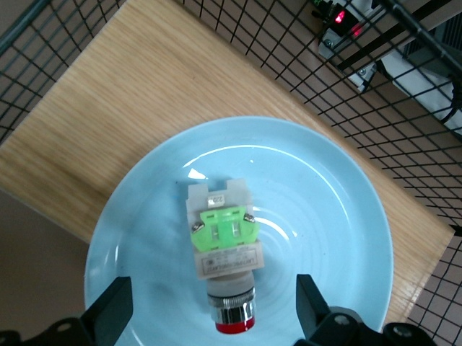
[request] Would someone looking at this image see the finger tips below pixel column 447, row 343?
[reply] No.
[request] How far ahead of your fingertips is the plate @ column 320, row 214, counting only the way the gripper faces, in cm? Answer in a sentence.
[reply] Along where the gripper points, the separation between its tips and the plate @ column 320, row 214 is 2.7cm.
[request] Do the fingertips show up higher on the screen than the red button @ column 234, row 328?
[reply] Yes.
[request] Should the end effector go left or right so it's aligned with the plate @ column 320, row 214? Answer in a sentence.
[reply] To center on the plate @ column 320, row 214, the arm must translate right.
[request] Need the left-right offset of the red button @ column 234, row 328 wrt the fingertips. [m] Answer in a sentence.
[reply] Taken left-right from the claw, the red button @ column 234, row 328 is located 0.011m right.
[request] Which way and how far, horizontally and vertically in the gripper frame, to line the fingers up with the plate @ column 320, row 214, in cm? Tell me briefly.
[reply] You'd move 6.9cm right and 3.4cm up.
